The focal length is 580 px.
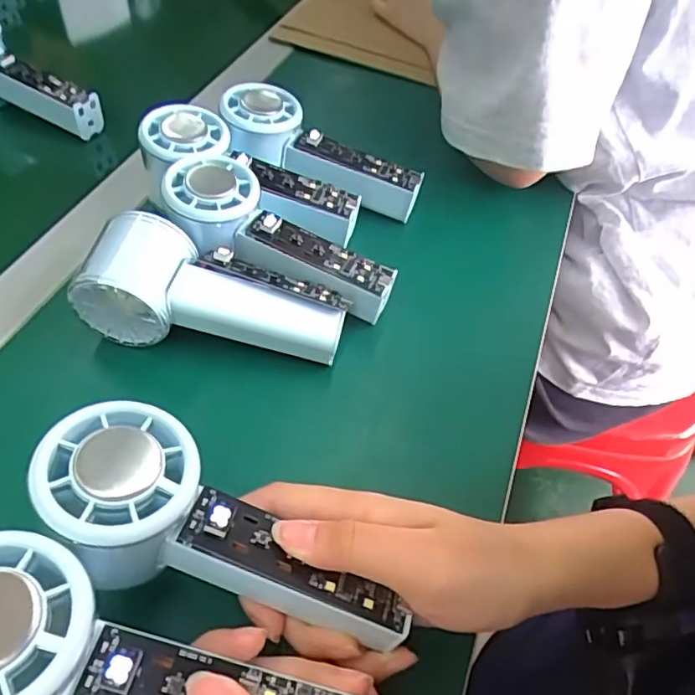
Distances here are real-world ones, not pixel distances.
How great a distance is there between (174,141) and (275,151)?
72mm

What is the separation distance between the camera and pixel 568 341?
50.7cm

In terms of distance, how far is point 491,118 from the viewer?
0.384 meters

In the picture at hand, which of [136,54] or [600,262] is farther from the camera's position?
[136,54]

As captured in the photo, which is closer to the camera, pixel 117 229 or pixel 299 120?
pixel 117 229

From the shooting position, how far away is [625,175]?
1.414 ft

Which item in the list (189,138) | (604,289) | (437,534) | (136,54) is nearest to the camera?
(437,534)

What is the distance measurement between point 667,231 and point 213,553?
0.437 meters

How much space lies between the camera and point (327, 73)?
57.2cm

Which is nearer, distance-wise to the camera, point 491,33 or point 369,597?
point 369,597

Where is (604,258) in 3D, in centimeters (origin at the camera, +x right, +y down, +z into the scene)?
(21.2, -7.4, 47.8)

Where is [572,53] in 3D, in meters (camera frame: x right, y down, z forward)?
(0.136, -0.178, 0.349)

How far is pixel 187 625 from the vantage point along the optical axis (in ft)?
0.892

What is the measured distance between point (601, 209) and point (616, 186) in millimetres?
35

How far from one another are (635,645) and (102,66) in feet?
3.210

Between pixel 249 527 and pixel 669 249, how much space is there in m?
0.421

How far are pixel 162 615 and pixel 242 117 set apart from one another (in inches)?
12.11

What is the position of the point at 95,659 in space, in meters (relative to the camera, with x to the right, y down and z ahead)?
(-0.083, 0.102, 0.189)

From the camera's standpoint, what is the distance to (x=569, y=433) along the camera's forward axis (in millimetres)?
600

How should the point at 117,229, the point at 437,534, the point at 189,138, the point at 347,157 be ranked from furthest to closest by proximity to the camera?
the point at 347,157 → the point at 189,138 → the point at 117,229 → the point at 437,534

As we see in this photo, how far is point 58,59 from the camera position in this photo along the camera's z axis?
0.885m

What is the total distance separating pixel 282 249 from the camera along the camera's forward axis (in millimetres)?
352

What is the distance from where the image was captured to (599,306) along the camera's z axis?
476mm
